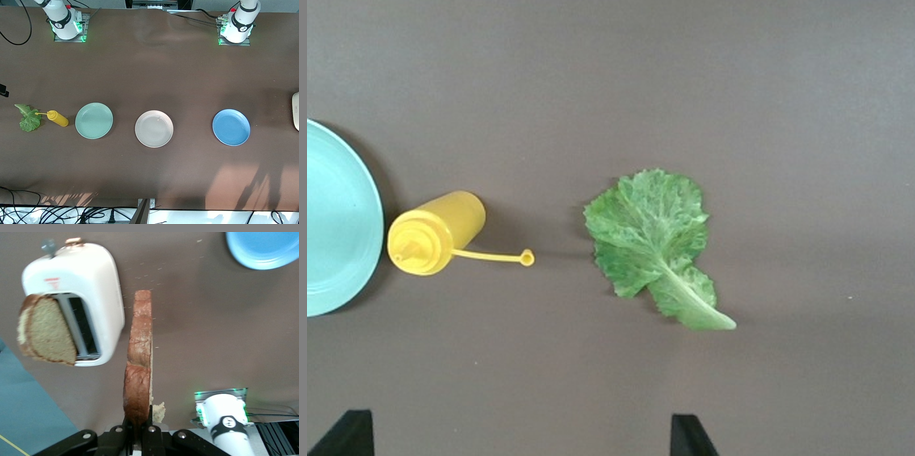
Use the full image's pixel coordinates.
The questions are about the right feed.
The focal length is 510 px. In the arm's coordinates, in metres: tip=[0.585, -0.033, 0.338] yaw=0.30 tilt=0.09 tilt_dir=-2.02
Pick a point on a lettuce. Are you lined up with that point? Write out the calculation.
Lettuce: at (651, 245)
Spot straight below the gripper: (566, 238)
Gap right in the picture ≈ 0.081 m
Gap up in the picture ≈ -0.001 m
Picture right, in the arm's axes = (cos(yaw), sin(yaw)) = (cos(0.30), sin(0.30)) = (0.955, 0.296)
Picture up, in the arm's axes = (-sin(yaw), cos(yaw)) = (-0.296, 0.955)
Move = gap right × picture right + gap up × picture up = 0.081 × (0.955, 0.296) + (-0.001) × (-0.296, 0.955) = (0.078, 0.023) m
New position = tip + move = (0.585, -0.033) + (0.078, 0.023) = (0.663, -0.010) m
Length of the move = √(0.078² + 0.023²) = 0.081 m
Lined up (within 0.02 m)? 0.081 ≥ 0.02, so no
